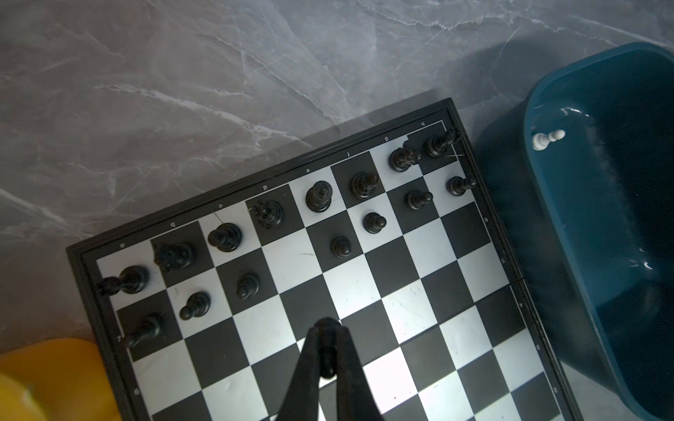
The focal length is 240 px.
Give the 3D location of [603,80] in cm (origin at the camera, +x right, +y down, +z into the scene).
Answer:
(24.4, -10.4, 20.9)

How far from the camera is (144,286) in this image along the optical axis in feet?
0.542

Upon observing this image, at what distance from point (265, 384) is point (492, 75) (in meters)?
0.331

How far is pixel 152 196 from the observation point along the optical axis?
0.193m

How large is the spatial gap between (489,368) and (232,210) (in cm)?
23.7

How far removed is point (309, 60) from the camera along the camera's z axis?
219mm

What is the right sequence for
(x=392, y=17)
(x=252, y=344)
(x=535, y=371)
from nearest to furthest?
(x=252, y=344), (x=535, y=371), (x=392, y=17)

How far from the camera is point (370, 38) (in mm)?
228

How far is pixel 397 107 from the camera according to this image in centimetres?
22.4

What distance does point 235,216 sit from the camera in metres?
0.179

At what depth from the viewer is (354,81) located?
0.222 meters

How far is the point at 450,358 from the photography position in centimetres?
18.8

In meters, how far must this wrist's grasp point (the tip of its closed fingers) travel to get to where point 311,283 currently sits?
0.088

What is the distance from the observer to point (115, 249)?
6.61 inches

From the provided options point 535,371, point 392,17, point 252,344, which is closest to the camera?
point 252,344

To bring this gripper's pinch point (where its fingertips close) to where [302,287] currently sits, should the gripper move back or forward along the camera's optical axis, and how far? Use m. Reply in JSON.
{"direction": "forward", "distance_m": 0.086}

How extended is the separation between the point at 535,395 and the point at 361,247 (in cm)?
18.5

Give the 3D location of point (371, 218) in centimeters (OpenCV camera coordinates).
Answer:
(3.3, 0.9, 18.1)

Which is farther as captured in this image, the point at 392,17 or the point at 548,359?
the point at 392,17

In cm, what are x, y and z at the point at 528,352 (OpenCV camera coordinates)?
(16.7, 11.4, 19.7)

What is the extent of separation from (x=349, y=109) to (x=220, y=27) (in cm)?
13.3

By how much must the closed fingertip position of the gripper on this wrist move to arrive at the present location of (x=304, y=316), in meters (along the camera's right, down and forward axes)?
(-0.017, 0.027, 0.084)

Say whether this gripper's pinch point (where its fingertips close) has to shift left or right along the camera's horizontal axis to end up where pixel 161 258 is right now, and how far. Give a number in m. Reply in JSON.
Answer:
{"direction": "left", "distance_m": 0.101}

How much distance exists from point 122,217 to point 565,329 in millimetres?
357

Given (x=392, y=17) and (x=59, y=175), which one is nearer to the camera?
(x=59, y=175)

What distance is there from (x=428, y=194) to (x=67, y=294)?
0.923ft

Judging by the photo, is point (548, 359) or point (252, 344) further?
point (548, 359)
